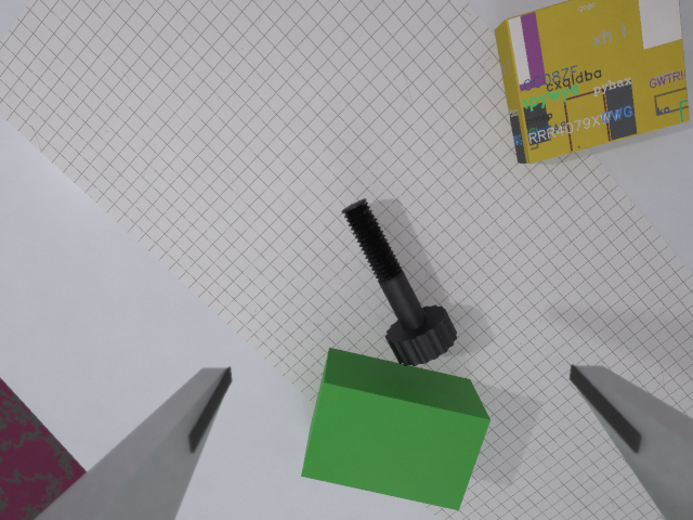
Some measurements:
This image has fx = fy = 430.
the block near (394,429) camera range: 9.3 inches
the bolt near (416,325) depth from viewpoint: 9.5 inches
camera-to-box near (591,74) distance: 8.4 inches
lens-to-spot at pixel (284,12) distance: 9.1 inches
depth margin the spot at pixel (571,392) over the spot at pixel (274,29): 1.8 inches
